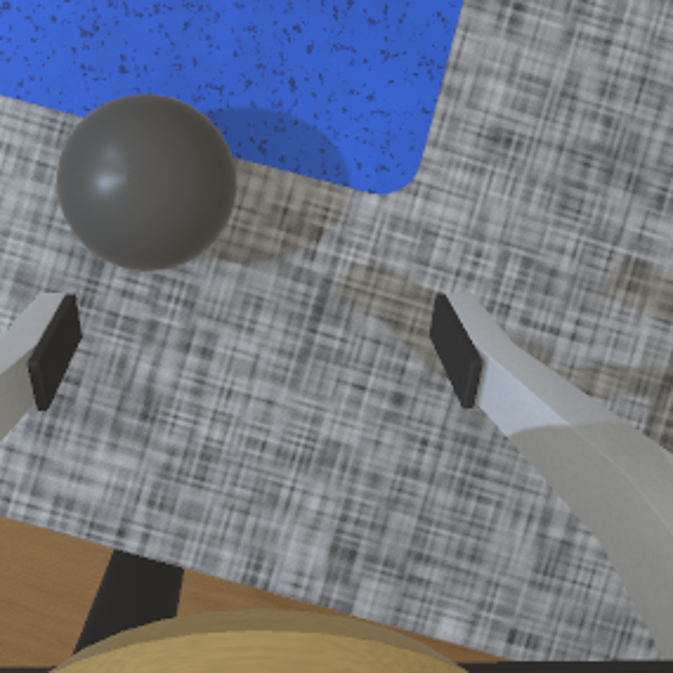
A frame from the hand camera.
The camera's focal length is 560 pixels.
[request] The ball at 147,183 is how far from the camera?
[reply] 14.1 centimetres
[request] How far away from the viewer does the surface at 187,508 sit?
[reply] 22.4 centimetres
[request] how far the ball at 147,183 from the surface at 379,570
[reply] 17.5 centimetres
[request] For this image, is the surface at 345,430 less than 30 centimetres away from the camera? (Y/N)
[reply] Y
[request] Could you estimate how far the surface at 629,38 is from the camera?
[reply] 21.2 centimetres
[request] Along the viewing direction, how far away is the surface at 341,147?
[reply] 20.2 centimetres
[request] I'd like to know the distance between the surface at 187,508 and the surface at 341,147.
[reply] 14.9 centimetres
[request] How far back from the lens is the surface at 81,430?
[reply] 21.0 centimetres
